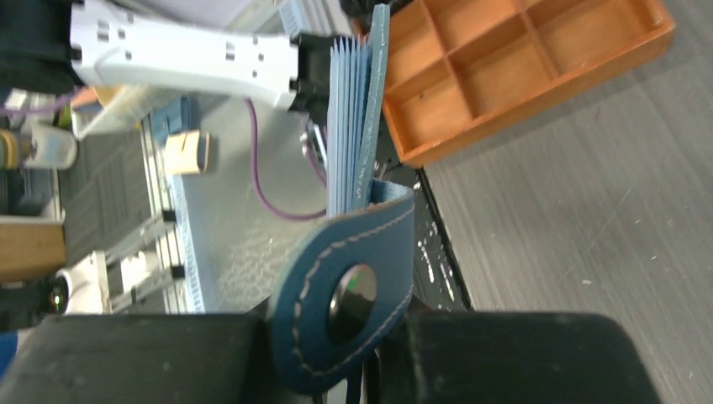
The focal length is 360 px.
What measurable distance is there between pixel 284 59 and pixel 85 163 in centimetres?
332.5

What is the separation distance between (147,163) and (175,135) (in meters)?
0.156

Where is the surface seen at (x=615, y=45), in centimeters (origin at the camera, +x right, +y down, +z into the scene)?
(25.3, -15.6, 34.6)

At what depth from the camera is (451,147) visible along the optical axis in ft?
1.362

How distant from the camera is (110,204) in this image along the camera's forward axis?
262.1 cm

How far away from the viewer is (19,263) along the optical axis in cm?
275.2

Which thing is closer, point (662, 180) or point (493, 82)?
point (662, 180)

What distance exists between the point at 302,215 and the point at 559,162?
344 mm

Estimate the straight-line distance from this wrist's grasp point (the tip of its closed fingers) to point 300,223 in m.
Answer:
0.408

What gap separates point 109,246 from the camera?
101.63 inches

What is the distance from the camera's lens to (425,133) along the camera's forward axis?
448 mm

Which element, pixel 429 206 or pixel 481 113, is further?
pixel 429 206

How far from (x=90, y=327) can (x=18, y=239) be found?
381.7 cm

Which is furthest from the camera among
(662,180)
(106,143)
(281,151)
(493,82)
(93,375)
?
(106,143)

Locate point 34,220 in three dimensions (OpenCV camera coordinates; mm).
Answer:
(-2632, 112, 2977)

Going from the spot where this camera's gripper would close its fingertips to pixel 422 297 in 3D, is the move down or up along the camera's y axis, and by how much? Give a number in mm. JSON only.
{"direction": "down", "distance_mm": 91}

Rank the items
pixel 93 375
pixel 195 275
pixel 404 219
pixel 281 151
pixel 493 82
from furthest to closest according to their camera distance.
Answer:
pixel 195 275, pixel 281 151, pixel 493 82, pixel 404 219, pixel 93 375

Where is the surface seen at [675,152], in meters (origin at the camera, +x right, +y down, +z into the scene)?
(0.289, -0.048, 0.321)

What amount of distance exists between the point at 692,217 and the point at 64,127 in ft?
13.096

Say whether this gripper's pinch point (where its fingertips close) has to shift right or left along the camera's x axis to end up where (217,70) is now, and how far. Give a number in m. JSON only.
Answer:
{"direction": "left", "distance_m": 0.126}

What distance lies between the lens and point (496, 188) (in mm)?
402

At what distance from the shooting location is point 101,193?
2719 millimetres

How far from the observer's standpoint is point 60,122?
10.086 feet

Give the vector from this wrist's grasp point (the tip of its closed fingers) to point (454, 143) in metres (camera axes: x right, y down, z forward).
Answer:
(0.117, -0.088, 0.256)

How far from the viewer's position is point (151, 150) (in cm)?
80.0

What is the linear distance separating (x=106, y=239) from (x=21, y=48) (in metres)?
2.803

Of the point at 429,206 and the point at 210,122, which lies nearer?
the point at 429,206
